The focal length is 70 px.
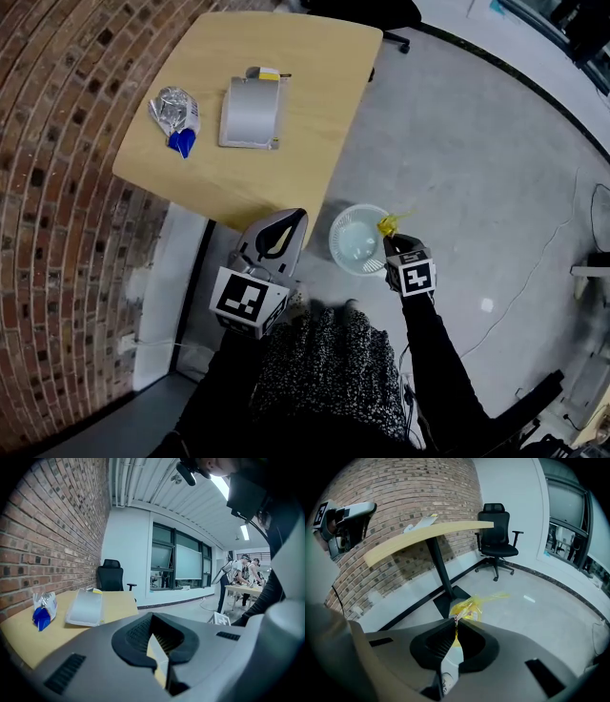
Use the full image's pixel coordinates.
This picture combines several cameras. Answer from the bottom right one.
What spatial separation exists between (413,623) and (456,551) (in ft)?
3.610

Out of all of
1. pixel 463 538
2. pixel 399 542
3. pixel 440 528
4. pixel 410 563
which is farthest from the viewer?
pixel 463 538

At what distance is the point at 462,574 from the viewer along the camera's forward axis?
3.988ft

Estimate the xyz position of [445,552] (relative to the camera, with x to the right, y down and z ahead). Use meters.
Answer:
(-0.159, -0.389, 0.889)

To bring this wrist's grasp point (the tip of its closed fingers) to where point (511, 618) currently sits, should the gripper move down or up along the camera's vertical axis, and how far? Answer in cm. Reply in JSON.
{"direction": "down", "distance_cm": 30.2}

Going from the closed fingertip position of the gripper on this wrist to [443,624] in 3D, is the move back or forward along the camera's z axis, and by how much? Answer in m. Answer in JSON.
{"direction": "back", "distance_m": 0.021}

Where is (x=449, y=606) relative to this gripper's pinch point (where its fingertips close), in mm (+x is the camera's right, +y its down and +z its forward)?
(-83, 218, 681)

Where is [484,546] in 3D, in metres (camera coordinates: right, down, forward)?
(0.424, -0.567, 1.007)

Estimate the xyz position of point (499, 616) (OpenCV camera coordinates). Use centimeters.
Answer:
(41.4, 33.4, 62.1)

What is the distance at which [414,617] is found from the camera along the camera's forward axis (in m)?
0.747

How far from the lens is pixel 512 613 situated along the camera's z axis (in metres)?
0.600

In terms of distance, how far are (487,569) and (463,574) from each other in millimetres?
457

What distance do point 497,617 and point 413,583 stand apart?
96.1 cm

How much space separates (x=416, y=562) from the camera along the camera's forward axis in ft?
2.292

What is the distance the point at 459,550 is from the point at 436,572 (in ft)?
1.616

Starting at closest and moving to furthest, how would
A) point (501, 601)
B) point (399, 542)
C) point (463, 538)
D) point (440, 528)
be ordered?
1. point (399, 542)
2. point (440, 528)
3. point (501, 601)
4. point (463, 538)

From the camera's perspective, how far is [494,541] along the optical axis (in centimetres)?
107.4

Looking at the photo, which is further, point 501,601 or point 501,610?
point 501,601

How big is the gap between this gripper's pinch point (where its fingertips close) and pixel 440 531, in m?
0.222

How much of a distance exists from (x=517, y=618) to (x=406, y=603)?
123.0 centimetres

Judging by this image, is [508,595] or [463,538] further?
[463,538]

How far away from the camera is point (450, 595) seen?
2.505 ft

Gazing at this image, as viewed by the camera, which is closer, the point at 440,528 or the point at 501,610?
the point at 440,528

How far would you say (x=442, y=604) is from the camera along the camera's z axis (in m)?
0.827

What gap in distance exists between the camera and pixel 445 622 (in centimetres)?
9.2

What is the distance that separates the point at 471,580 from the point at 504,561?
0.880 meters

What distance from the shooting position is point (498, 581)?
100.4cm
